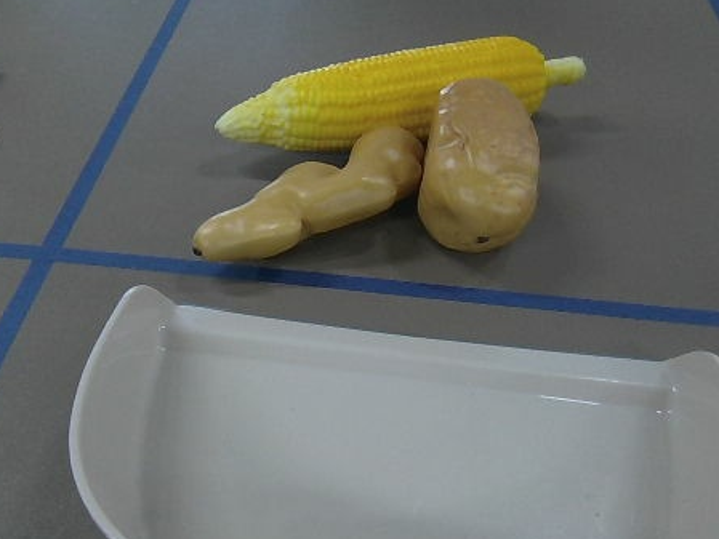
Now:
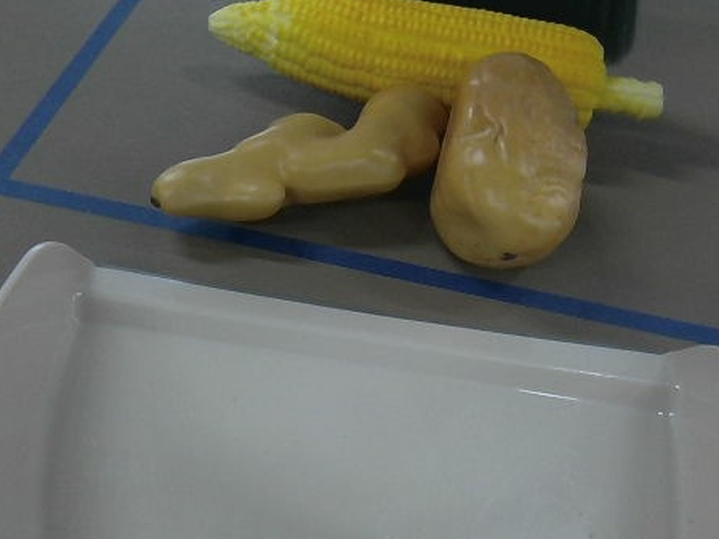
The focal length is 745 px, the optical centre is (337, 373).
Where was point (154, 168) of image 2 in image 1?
[189, 225]
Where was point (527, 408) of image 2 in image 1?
[523, 390]
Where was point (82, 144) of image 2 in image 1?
[119, 212]
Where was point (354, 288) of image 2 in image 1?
[366, 307]
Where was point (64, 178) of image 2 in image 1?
[109, 242]
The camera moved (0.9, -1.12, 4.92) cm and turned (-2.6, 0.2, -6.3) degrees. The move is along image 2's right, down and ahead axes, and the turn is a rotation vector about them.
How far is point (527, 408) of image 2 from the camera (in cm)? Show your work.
Match in image 1: (523, 390)
Lens distortion: small
Corrected for the turn = (523, 390) rotated by (2.6, -0.2, 6.3) degrees = (519, 376)
Disparity in y = 376 − 408 = -32 px
Pixels from centre = 376 − 373 = 3 px
Depth = (focal length × move down − pixels from centre × move ahead) / disparity = (745 × (-1.12) − 3 × 4.92) / (-32) = (-834.4 − 14.76) / (-32) = -849.16 / (-32) = 26.5 cm
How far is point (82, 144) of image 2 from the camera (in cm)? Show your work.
Match in image 1: (119, 212)
Lens distortion: small
Corrected for the turn = (119, 212) rotated by (2.6, -0.2, 6.3) degrees = (135, 153)
Disparity in x = 135 − 82 = 53 px
Pixels from centre = 135 − 337 = -202 px
Depth = (focal length × move right − pixels from centre × move ahead) / disparity = (745 × 0.9 − (-202) × 4.92) / 53 = (670.5 − (-993.84)) / 53 = 1664.34 / 53 = 31.4 cm
